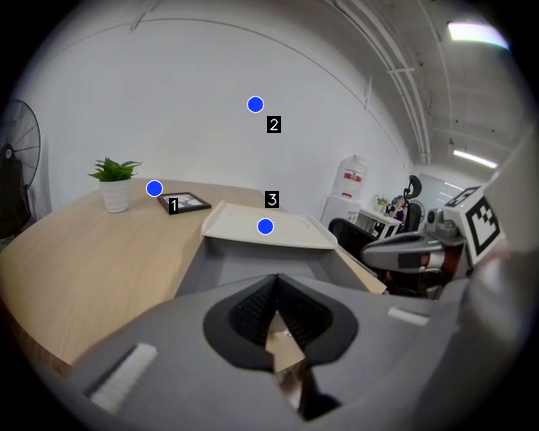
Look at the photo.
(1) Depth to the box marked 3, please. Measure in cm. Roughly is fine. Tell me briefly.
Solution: Somewhere near 24 cm.
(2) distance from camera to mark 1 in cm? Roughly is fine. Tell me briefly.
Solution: Its depth is about 49 cm.
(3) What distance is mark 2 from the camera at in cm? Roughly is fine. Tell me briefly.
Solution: Mark 2 sits about 76 cm away.
